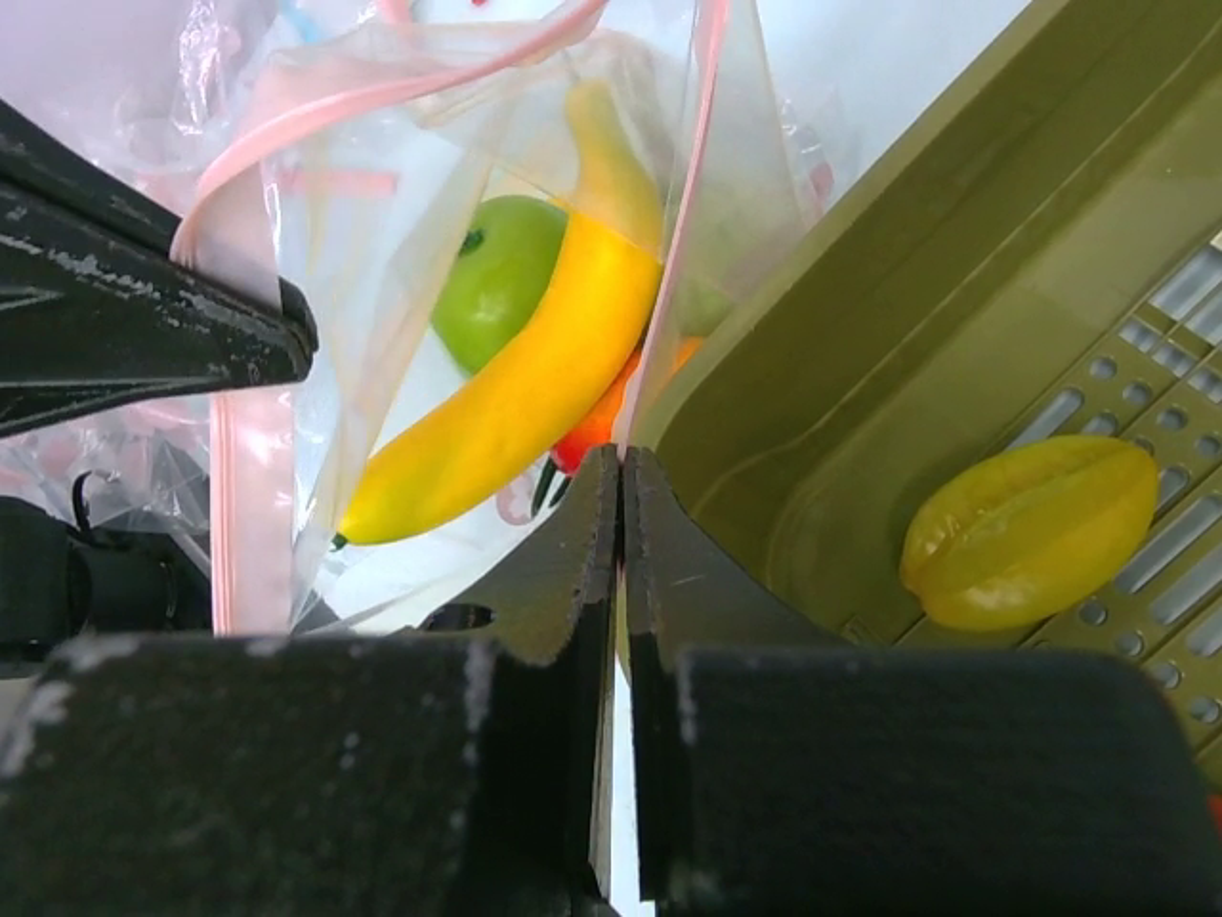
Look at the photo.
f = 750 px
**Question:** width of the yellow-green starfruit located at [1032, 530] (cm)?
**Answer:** ~6.1 cm

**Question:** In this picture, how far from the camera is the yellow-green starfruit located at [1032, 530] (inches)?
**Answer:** ~10.6 in

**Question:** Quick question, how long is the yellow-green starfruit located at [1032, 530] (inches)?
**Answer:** ~3.9 in

